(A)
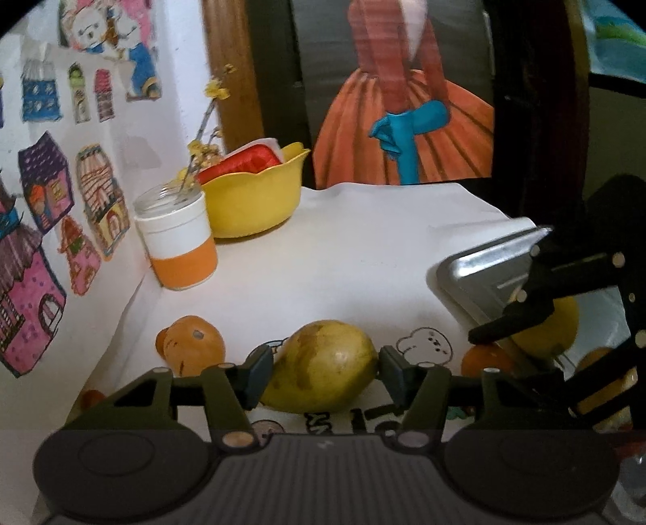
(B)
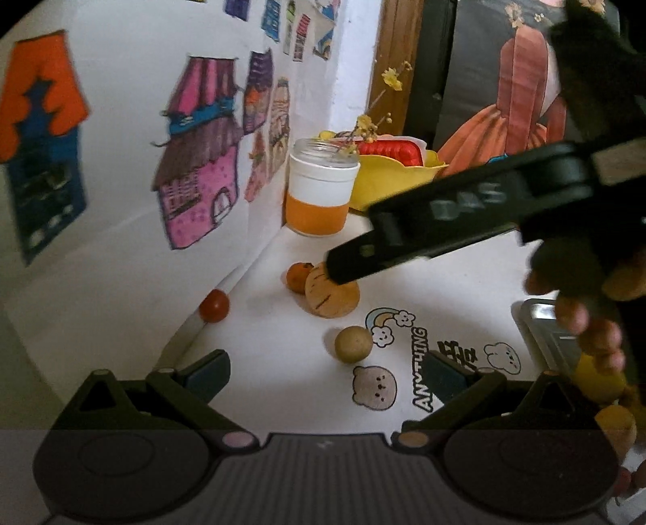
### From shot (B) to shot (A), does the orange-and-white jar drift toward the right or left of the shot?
left

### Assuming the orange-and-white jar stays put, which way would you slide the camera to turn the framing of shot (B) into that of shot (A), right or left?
right

